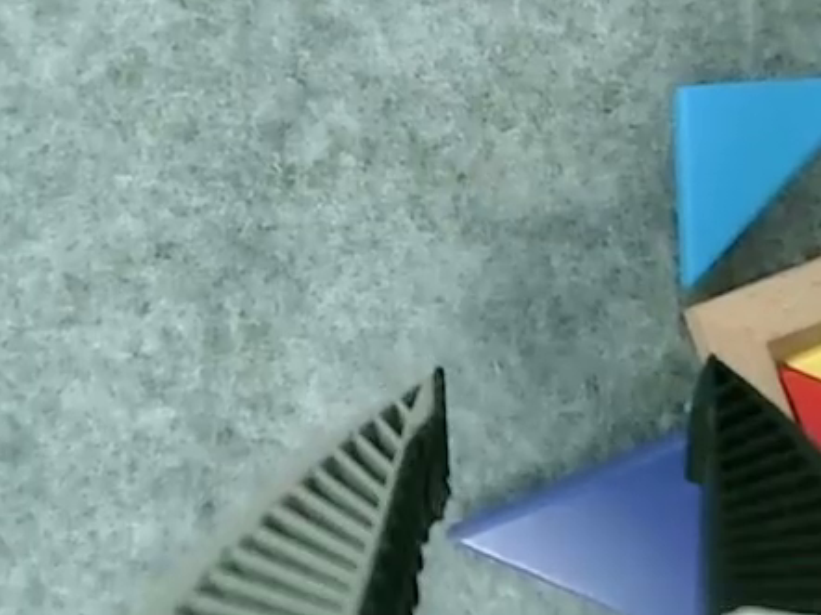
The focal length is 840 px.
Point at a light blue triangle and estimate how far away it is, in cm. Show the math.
Pixel: (740, 147)
Edges: (678, 88), (783, 185)
Apparent size = sqrt((783 - 678)^2 + (185 - 88)^2) = 143 px
True size ≈ 2.4 cm
Distance from the camera = focal length * true size / apparent size = 840 * 2.4 / 143 = 14.1 cm
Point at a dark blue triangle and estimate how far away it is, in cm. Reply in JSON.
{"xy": [619, 537], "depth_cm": 14.4}
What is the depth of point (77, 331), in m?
0.163
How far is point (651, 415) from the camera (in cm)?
15.5
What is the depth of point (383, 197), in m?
0.159
